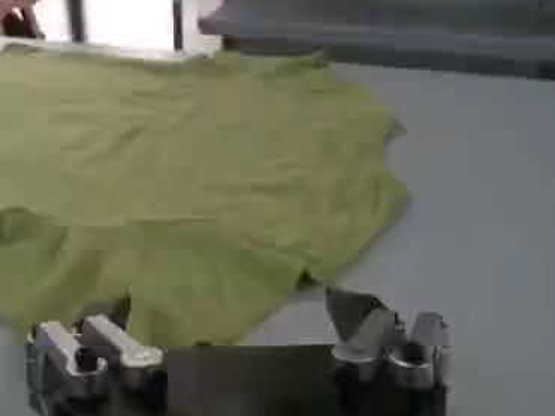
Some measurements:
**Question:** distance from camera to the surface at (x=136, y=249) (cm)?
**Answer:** 28.3

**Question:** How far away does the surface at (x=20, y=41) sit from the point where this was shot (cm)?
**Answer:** 71.6

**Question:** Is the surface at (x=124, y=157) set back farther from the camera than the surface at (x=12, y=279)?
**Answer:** Yes

